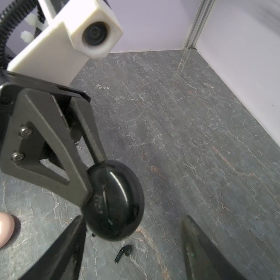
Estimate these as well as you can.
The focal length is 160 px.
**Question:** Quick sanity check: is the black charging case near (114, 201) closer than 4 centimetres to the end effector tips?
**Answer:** yes

